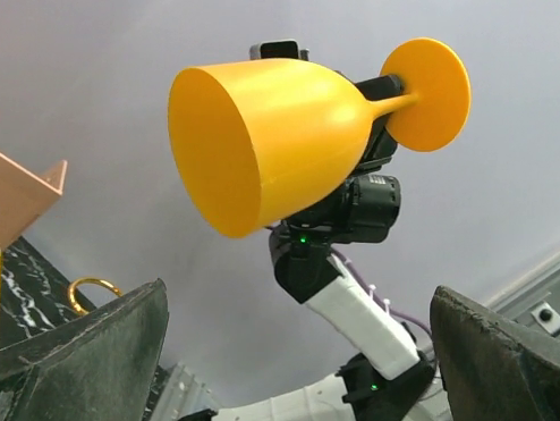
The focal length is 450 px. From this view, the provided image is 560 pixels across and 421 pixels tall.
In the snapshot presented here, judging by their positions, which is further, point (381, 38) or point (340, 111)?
point (381, 38)

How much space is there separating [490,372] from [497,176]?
76.3 cm

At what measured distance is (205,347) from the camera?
89.2 centimetres

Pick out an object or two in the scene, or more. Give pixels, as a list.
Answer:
- yellow glass [274,142]

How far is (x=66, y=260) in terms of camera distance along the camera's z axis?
853 mm

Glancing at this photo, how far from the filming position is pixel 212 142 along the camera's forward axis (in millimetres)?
205

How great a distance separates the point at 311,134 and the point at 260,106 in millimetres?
26

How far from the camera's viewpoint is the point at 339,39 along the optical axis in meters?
0.723

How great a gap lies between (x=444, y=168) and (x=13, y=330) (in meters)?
0.726

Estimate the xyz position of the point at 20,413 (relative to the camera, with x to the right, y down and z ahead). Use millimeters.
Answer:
(-43, 33, 72)

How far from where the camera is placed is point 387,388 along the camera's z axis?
524 mm

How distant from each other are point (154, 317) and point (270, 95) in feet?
0.335

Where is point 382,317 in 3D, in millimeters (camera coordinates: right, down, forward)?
(120, 125, 509)

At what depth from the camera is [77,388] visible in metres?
0.090

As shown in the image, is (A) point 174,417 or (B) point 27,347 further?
(A) point 174,417

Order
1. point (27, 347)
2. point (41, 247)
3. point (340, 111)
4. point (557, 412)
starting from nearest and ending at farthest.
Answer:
point (557, 412) → point (27, 347) → point (340, 111) → point (41, 247)

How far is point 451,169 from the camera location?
0.769 metres

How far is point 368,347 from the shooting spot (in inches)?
20.19
